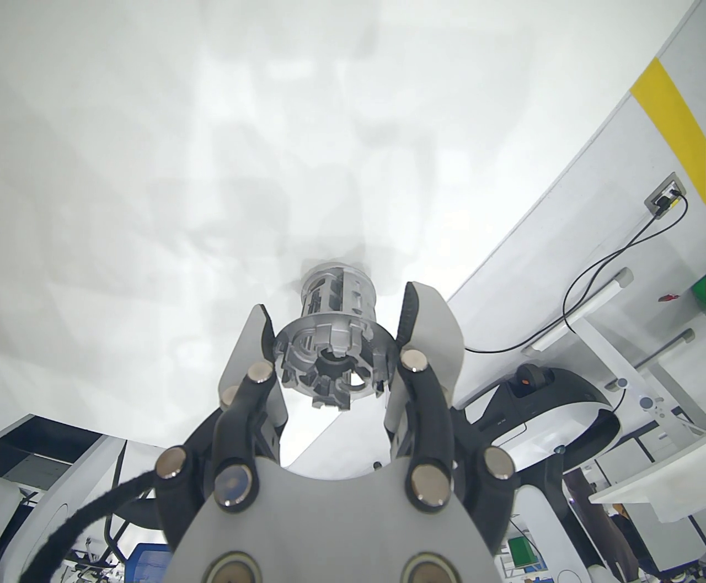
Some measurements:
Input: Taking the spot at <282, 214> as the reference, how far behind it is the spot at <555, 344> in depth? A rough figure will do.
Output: The extra depth of the spot at <555, 344> over the spot at <282, 214> is 0.94 meters.
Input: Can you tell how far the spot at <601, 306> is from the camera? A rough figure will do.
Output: The range from the camera to the spot at <601, 306> is 0.94 meters.
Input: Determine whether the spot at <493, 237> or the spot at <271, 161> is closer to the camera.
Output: In this photo, of the spot at <493, 237> and the spot at <271, 161>, the one closer to the camera is the spot at <271, 161>.
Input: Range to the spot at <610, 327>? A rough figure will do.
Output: The distance between the camera and the spot at <610, 327> comes out to 1.05 meters.
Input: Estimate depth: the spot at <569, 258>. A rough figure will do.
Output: The range from the camera to the spot at <569, 258> is 0.84 meters.
